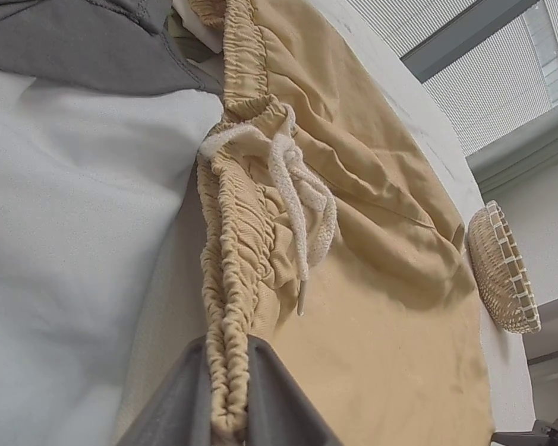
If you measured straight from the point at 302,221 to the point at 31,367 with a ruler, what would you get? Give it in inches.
about 4.5 in
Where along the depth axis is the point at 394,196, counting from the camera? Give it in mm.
about 240 mm
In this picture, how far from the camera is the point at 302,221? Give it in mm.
about 135 mm
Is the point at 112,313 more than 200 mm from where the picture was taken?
no
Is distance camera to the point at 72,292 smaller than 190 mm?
yes
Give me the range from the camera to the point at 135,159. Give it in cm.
about 11.8 cm
